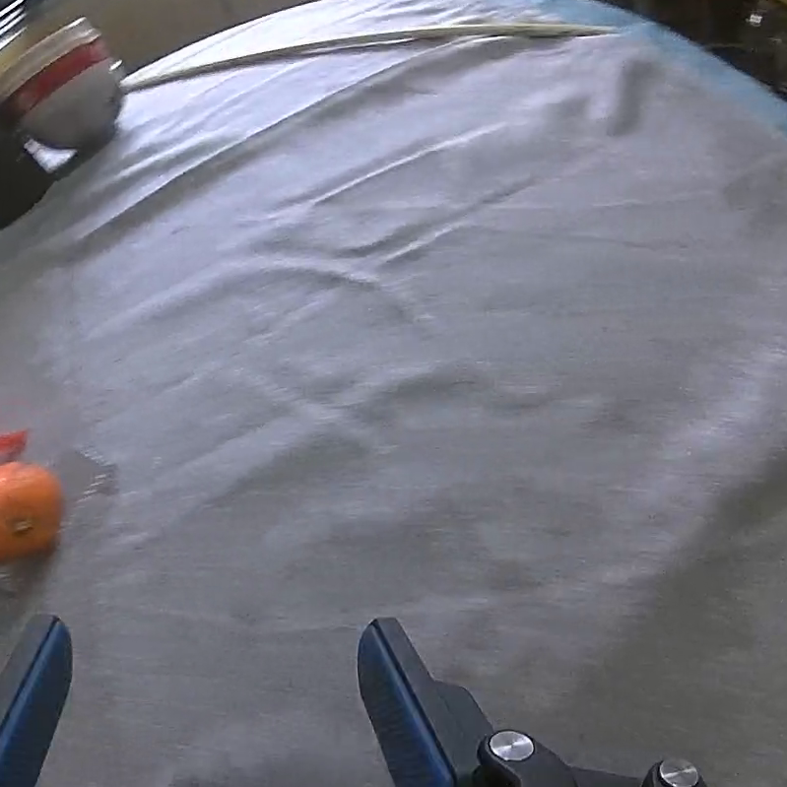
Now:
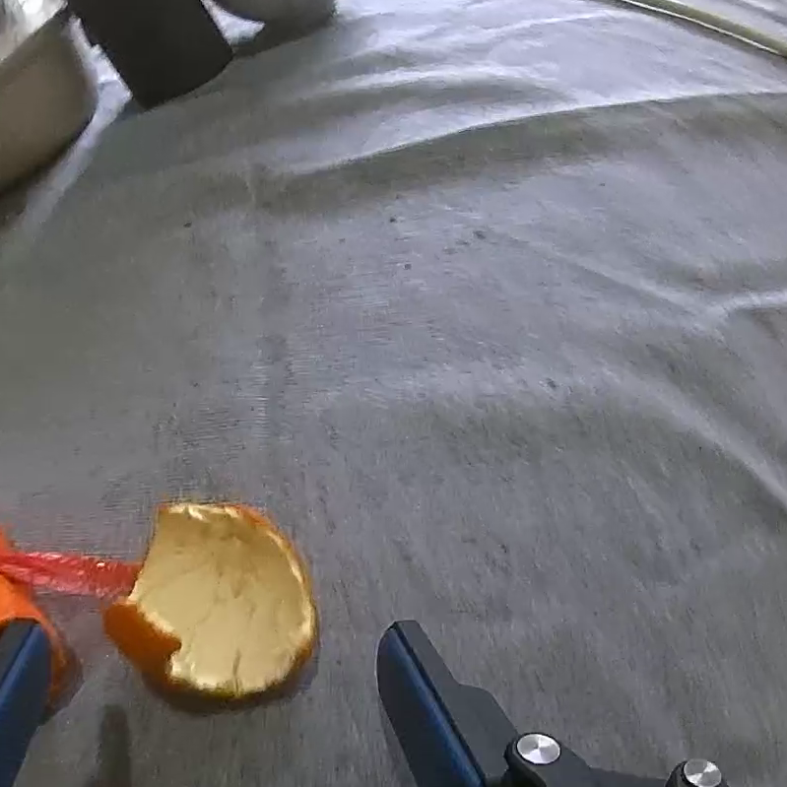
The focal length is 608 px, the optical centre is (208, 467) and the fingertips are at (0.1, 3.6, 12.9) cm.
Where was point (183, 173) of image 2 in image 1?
[24, 259]
